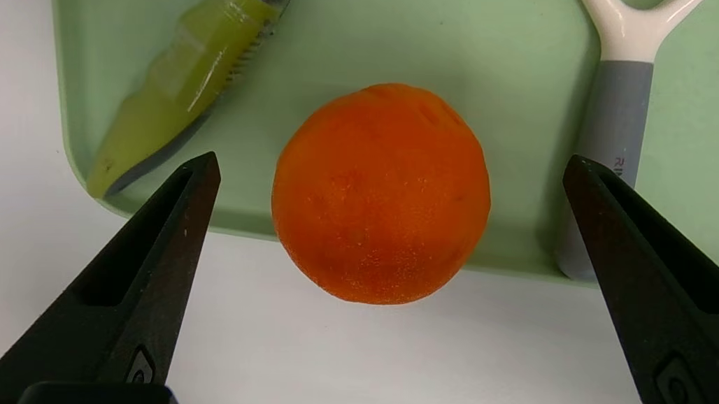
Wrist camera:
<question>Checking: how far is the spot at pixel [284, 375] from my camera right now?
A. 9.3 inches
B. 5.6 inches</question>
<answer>A.</answer>
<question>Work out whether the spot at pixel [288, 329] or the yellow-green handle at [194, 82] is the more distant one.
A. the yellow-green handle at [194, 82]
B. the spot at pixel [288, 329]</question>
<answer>B.</answer>
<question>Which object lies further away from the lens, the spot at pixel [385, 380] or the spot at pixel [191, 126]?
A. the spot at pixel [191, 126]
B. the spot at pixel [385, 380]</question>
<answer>B.</answer>
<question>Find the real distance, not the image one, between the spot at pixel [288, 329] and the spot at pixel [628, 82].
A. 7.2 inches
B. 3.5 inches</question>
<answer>A.</answer>
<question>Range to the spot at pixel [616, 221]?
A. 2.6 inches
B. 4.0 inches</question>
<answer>B.</answer>
